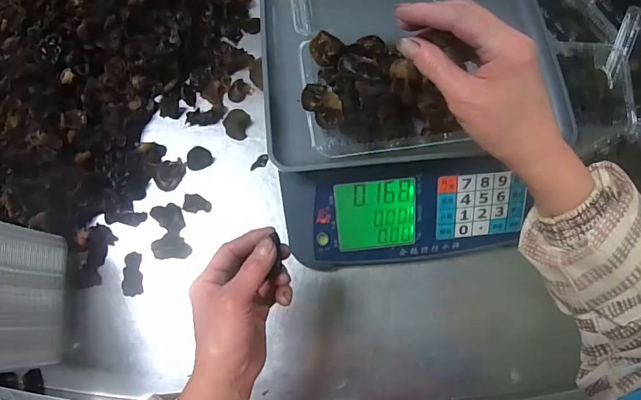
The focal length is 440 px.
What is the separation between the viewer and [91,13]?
53.9 cm

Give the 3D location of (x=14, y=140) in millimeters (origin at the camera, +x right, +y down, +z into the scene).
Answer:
(-417, -90, 488)

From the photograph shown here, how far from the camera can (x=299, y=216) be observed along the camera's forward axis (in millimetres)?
487

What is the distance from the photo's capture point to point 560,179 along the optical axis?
9.93 inches

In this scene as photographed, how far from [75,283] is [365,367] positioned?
412 mm

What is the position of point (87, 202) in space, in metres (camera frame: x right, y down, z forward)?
(-0.314, -0.001, 0.530)

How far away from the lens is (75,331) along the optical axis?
0.53 meters

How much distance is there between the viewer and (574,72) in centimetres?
52.0

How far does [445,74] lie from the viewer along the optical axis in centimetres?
26.2

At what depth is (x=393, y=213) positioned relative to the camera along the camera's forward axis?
48.8 centimetres

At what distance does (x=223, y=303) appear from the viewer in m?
0.32

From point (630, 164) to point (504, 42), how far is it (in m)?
0.47

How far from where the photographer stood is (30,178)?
48.6 centimetres

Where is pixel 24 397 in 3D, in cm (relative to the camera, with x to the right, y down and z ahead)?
(-42.8, 26.8, 47.1)
